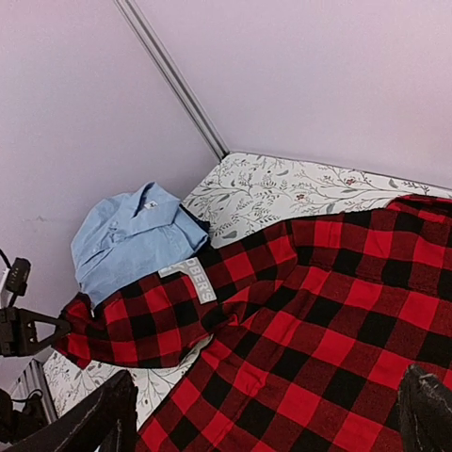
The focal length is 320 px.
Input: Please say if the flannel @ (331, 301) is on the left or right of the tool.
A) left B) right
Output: B)
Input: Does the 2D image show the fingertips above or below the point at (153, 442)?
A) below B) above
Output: B)
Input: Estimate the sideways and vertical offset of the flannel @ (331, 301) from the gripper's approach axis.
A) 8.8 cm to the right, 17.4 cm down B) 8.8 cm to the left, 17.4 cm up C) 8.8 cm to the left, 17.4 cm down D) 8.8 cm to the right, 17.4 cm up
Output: A)
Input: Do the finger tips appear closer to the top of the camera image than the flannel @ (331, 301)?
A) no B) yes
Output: A)
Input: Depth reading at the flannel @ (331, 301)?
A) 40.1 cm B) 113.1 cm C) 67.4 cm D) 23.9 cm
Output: A)
